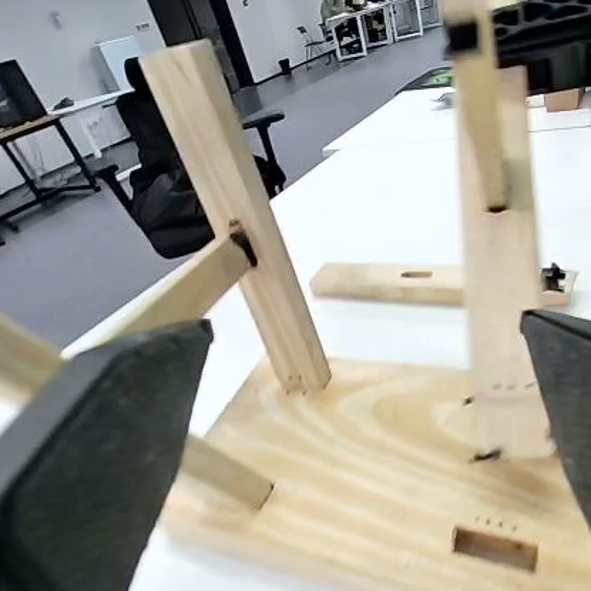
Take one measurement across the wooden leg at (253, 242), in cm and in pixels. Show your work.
Actual size ≈ 21.0 cm
Endpoints: (172, 47), (315, 389)
Size in the image = √((315 − 172)² + (389 − 47)²) = 371 px
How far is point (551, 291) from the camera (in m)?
0.34
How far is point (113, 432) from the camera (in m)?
0.06
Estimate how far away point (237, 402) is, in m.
0.31
